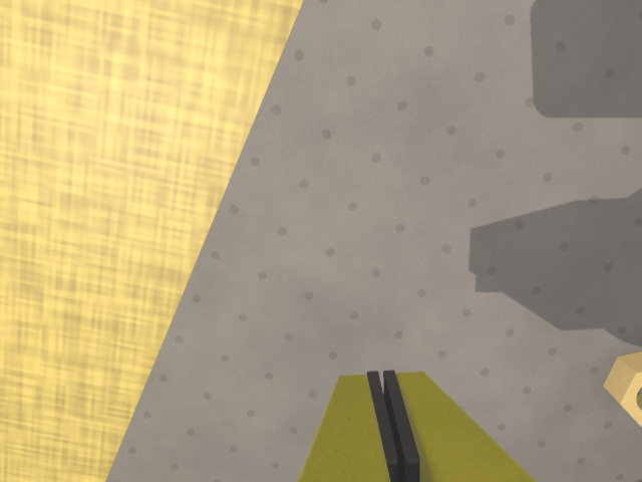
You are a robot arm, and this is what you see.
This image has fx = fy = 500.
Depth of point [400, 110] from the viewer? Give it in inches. It's roughly 7.3 in from the lens.
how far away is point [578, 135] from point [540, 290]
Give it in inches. Estimated: 2.5 in.
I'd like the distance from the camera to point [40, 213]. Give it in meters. Around 0.202 m.
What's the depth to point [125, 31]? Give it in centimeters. Somewhere near 18.2 cm.
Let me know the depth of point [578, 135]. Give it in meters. I'd estimate 0.188 m.
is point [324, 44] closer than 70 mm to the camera No
